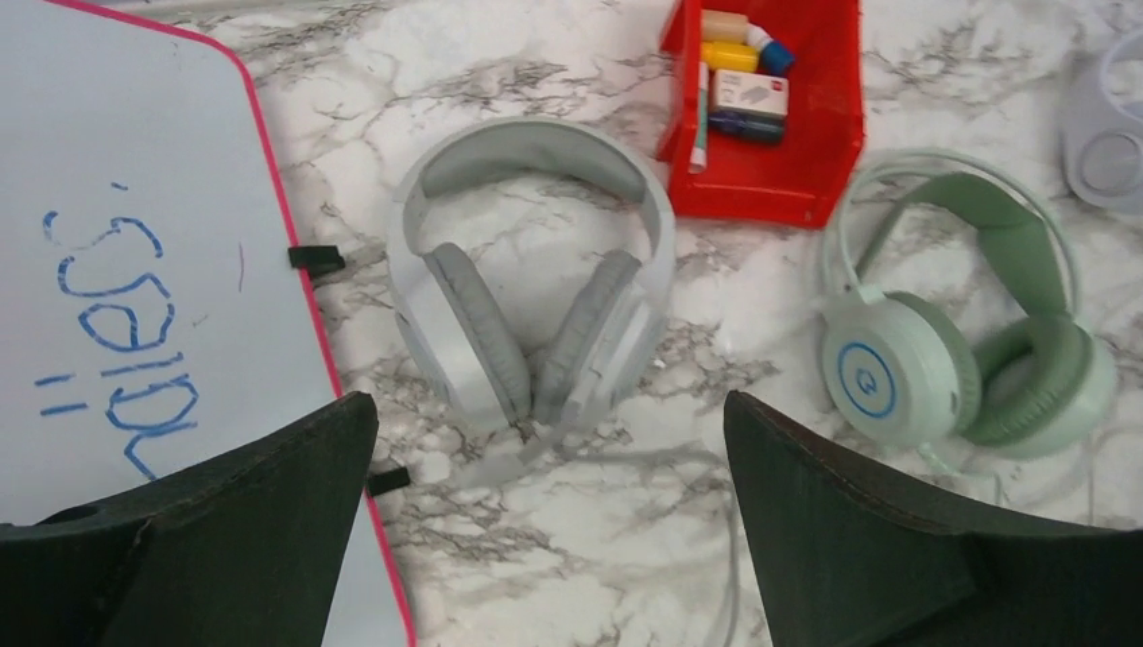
Sliding the camera sideways to get the mint-green headphones at pixel x=910, y=378 out of the shot quickest, which way should it move, left or right?
left

To avoid crossing, the arm entering from the image's left edge should take which object, the grey-white headset at pixel x=465, y=351 or the mint-green headphones at pixel x=910, y=378?
the grey-white headset

